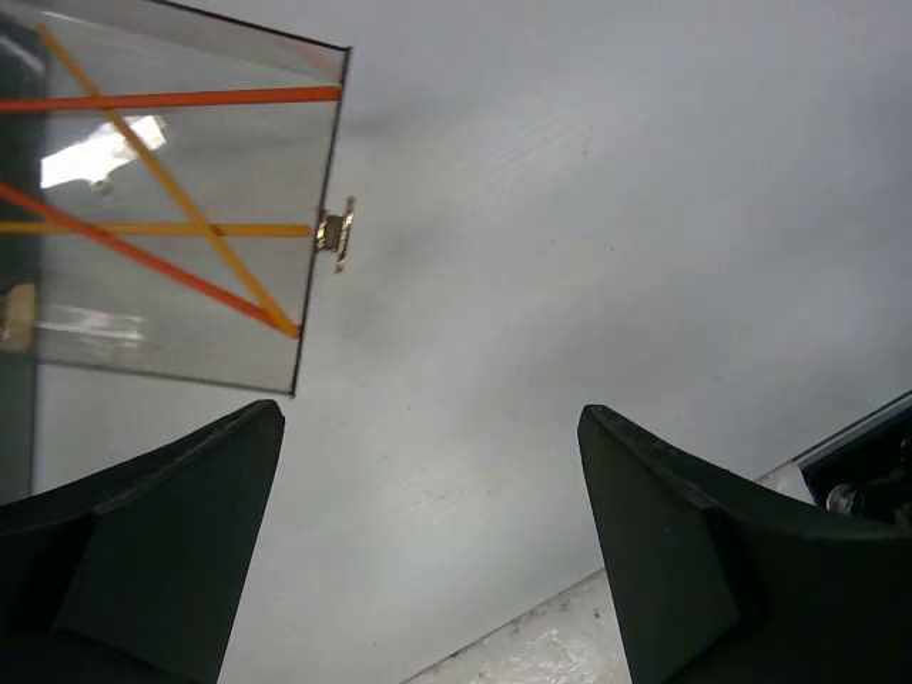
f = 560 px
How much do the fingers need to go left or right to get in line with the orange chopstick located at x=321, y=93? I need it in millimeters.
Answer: Approximately 78 millimeters left.
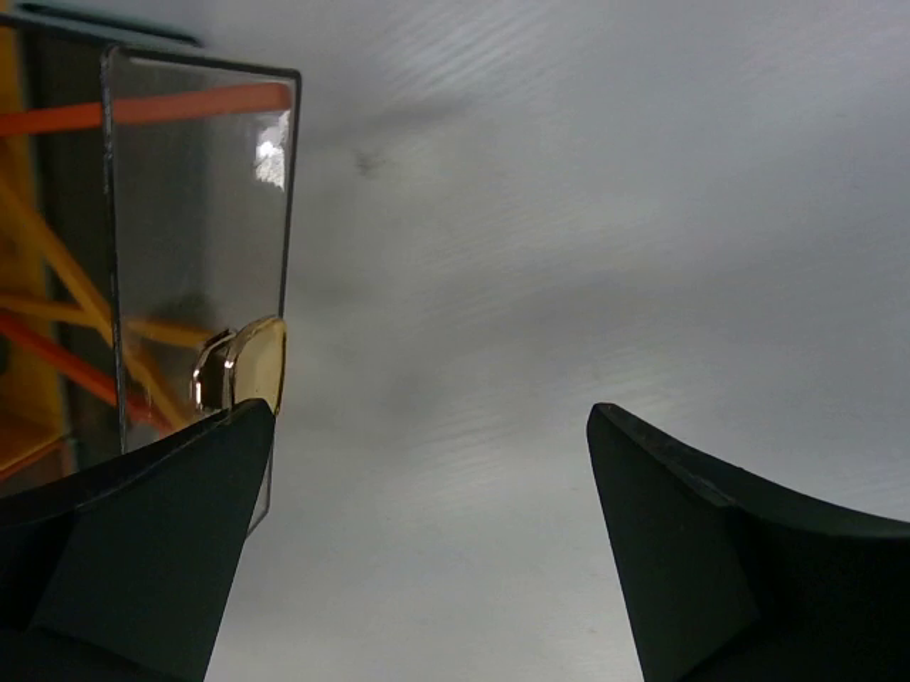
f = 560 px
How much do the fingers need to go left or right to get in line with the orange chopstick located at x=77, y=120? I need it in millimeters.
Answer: Approximately 111 millimeters left.
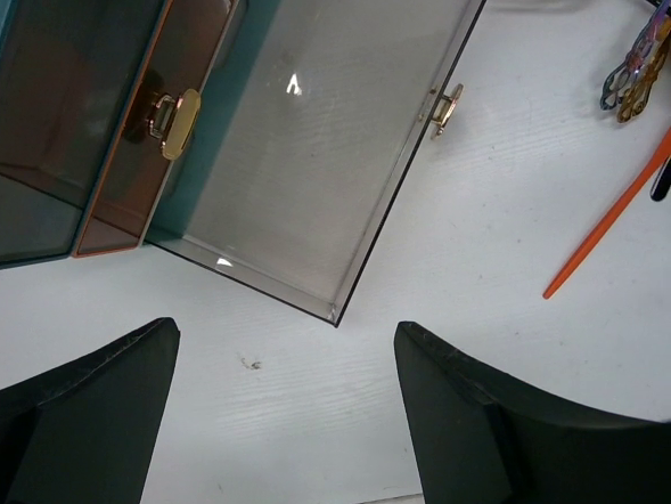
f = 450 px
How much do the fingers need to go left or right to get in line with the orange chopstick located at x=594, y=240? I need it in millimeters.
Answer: Approximately 228 millimeters right.
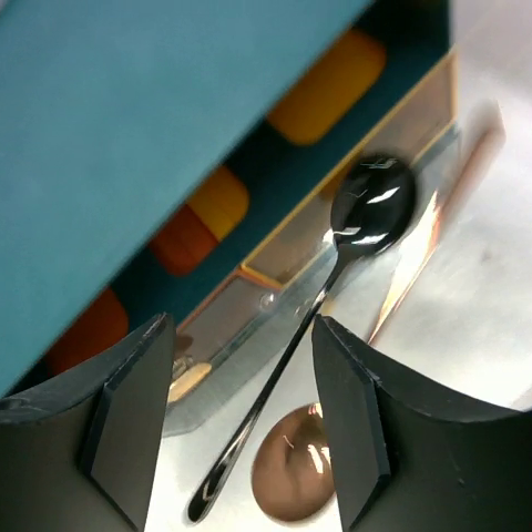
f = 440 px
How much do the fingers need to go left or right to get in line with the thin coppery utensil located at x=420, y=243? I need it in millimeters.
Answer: Approximately 147 millimeters right.
